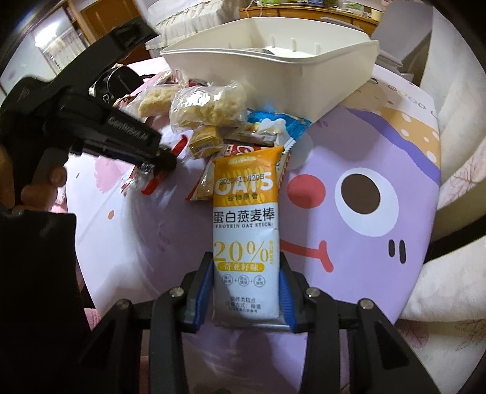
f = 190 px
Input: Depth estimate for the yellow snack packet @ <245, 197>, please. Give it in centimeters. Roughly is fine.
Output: 11 cm.
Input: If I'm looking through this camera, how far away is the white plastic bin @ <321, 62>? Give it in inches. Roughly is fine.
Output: 4 in.
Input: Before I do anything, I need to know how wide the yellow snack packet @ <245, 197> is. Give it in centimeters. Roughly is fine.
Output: 4 cm.
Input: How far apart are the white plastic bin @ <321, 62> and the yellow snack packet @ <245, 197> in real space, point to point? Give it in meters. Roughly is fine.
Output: 0.13 m.
